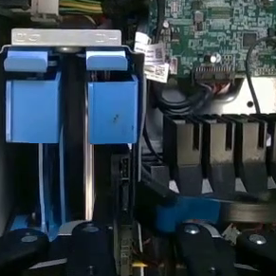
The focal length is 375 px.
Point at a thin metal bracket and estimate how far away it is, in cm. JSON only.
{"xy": [65, 34], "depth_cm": 15.2}
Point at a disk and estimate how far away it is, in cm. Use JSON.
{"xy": [112, 98], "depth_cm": 15.6}
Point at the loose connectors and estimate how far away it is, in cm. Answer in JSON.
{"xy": [43, 4], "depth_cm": 20.2}
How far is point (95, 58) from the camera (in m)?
0.15
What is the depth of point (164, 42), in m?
0.29
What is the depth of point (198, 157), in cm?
22.8
